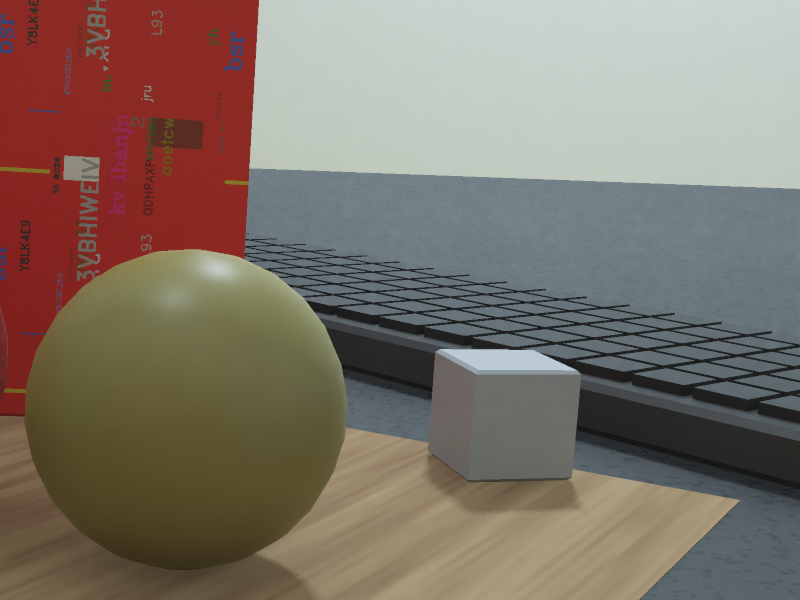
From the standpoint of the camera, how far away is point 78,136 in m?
0.359

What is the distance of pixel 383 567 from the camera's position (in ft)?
0.898

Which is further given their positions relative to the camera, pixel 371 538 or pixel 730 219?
pixel 730 219

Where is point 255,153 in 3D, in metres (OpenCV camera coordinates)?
(-0.340, -0.345, 3.481)

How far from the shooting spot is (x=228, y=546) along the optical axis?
0.250 m

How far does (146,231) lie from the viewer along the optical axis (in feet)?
1.200

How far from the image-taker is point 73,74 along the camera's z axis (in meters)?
0.357

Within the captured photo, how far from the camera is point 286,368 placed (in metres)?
0.245

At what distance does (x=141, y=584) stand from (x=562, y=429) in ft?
0.396

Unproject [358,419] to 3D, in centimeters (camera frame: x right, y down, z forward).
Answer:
(-1.1, 3.2, 39.3)

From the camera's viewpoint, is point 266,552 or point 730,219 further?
point 730,219

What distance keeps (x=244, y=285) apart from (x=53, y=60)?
0.131m

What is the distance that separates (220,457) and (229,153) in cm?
14.3

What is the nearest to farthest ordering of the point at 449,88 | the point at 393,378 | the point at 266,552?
the point at 266,552 < the point at 393,378 < the point at 449,88

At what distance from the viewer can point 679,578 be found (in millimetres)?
281

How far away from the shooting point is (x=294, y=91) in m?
3.436

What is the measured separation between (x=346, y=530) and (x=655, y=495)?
81 mm
